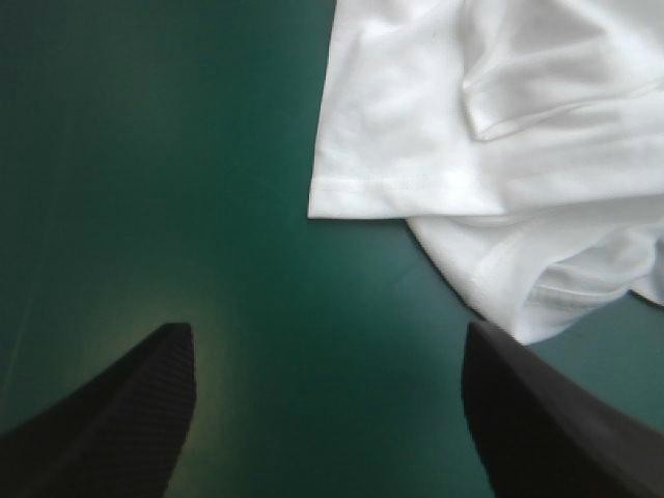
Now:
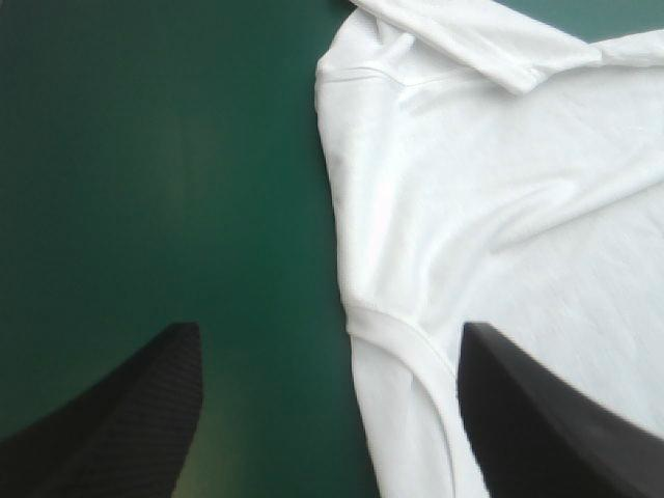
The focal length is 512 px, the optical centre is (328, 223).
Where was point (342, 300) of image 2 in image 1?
out of view
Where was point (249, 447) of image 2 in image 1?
[171, 100]
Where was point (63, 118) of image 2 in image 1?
out of view
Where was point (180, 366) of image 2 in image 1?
on the gripper
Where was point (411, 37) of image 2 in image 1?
out of view
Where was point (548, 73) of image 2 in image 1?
out of view
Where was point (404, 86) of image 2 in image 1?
out of view
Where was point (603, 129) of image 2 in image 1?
out of view
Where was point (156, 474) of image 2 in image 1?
on the gripper
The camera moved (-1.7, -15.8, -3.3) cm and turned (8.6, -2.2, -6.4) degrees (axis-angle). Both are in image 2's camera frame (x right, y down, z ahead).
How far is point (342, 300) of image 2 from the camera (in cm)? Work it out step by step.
Match in image 1: out of view, so can't triangulate
Estimated depth ~ 32.3 cm
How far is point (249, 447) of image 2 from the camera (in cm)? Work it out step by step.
Match in image 1: (171, 100)
Lens distortion: small
With the camera's turn undone = (171, 100) rotated by (-8.6, 2.2, 6.4) degrees = (206, 165)
Parallax in y = 165 - 447 = -282 px
Pixels from centre = 165 - 223 = -58 px
Depth = (focal length * move down - pixels from centre * move ahead) / parallax = (512 * (-15.8) - (-58) * (-3.3)) / (-282) = (-8089.6 - 191.4) / (-282) = -8281 / (-282) = 29.4 cm
